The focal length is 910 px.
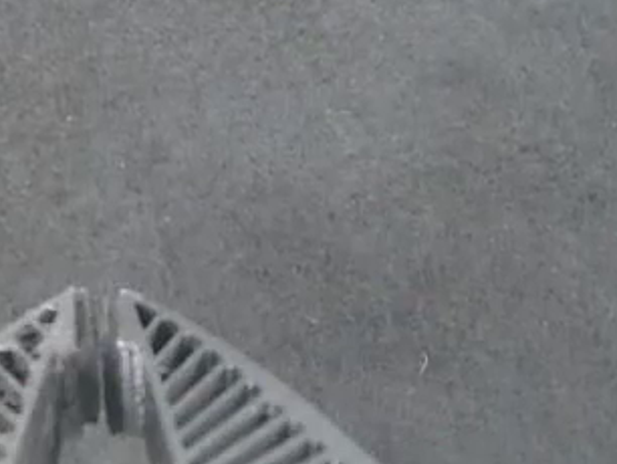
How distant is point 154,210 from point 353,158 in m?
0.044

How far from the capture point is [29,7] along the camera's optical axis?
0.660 ft

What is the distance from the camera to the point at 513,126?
0.674 ft

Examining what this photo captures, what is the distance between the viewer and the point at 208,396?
4.27 inches

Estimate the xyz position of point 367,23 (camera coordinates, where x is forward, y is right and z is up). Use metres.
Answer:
(0.211, 0.013, 0.048)

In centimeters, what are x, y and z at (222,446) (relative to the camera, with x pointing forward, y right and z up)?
(10.1, -1.0, -2.4)

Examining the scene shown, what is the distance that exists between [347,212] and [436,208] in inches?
0.74

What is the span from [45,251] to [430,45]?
0.098m

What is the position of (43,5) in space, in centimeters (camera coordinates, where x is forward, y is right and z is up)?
(20.2, -6.0, 5.2)

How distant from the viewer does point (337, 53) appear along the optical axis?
0.206m

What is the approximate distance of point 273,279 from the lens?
0.607ft

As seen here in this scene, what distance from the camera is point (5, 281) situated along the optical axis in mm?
178

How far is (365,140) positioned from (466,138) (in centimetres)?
2.2

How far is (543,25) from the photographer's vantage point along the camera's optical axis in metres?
0.217

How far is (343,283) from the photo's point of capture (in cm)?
18.7

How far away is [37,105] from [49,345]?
9.4 cm

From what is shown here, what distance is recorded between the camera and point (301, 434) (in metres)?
0.100
